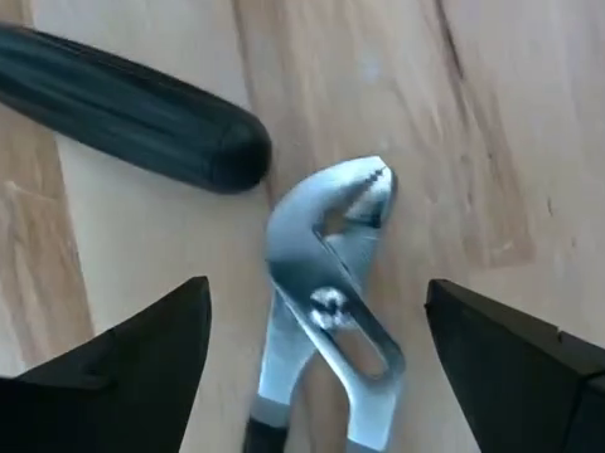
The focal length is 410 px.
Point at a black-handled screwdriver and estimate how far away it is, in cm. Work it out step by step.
Pixel: (92, 102)
Endpoints: (55, 130), (88, 46)
Size in the image = sqrt((88 - 55)^2 + (130 - 46)^2) = 90 px
Actual size: about 2.7 cm
Depth = focal length * actual size / size in the image = 410 * 2.7 / 90 = 12.3 cm
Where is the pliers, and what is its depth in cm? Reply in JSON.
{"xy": [327, 272], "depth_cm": 13.1}
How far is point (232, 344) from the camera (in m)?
0.14
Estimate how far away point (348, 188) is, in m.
0.13
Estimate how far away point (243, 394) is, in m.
0.14
